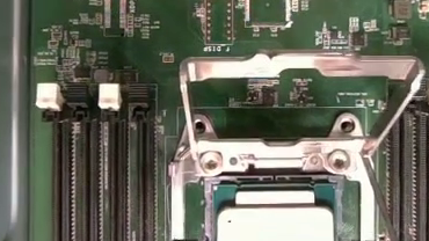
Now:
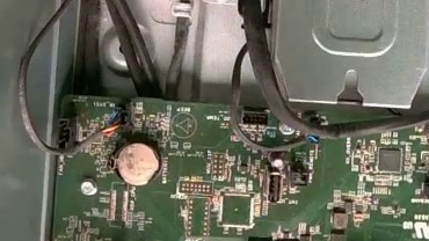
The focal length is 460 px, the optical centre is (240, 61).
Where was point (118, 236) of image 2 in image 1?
[117, 49]
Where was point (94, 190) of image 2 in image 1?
out of view
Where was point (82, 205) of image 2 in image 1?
[68, 11]
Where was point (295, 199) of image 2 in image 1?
out of view
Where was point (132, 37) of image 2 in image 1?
out of view
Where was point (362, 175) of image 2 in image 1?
out of view
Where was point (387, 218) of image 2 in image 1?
out of view
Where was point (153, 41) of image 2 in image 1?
out of view
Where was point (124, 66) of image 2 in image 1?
out of view
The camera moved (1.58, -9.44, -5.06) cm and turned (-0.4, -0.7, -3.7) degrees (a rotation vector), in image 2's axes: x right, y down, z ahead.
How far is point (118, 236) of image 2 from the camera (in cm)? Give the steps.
Same point in image 1: (117, 49)
Lens distortion: small
Without the rotation = (117, 49) rotated by (0.4, 0.7, 3.7) degrees = (124, 38)
Shift in y = 38 - 236 = -198 px
Pixels from centre = 38 - 61 = -23 px
Depth = (focal length * move down - pixels from centre * move ahead) / shift = (460 * (-9.44) - (-23) * (-5.06)) / (-198) = (-4342.4 - 116.38) / (-198) = -4458.78 / (-198) = 22.5 cm
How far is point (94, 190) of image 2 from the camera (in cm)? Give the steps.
Same point in image 1: out of view, so can't triangulate
Depth by eye ≈ 22.1 cm
